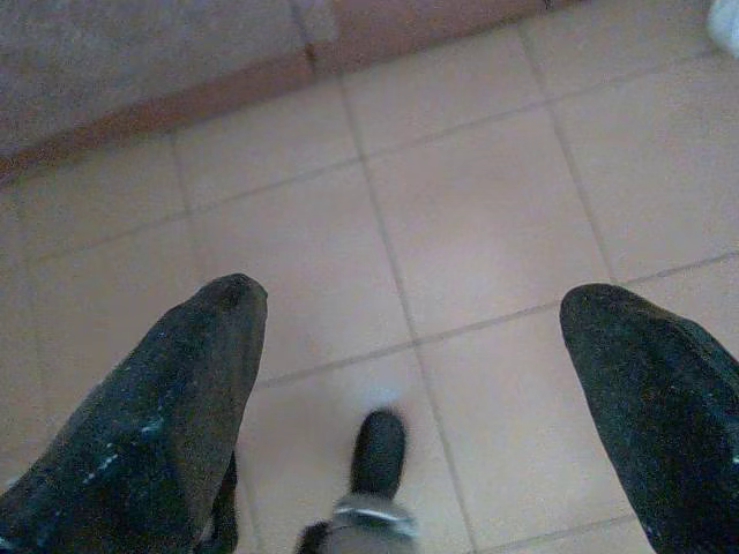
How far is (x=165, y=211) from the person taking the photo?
2.463ft

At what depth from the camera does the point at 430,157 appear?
0.715 meters

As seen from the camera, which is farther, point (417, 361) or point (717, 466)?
point (417, 361)

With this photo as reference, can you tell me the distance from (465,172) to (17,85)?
57.0 cm

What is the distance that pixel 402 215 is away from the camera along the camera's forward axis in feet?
2.317

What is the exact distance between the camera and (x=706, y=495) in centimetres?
6.2

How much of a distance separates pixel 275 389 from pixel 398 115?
0.455 meters

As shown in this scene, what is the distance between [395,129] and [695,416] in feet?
2.320

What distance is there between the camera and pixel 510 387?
2.132ft

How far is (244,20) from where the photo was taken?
0.523m

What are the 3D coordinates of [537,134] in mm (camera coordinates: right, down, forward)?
(251, -207, 703)

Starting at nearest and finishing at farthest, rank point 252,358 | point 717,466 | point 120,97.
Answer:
point 717,466, point 252,358, point 120,97

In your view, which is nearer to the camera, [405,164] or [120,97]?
[120,97]

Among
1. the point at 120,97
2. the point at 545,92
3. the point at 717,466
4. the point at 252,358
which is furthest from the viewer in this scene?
the point at 545,92

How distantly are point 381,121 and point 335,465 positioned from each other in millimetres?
517

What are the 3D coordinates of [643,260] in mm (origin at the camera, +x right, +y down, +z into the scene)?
(386, -17, 660)

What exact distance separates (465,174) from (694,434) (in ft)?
2.203

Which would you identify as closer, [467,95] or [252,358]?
[252,358]

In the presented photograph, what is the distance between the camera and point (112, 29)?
1.579ft

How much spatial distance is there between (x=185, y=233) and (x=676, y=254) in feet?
2.390

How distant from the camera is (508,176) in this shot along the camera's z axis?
69.8 cm

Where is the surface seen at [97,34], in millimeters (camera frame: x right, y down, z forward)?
(-282, -246, 482)

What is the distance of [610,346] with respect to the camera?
0.268 ft
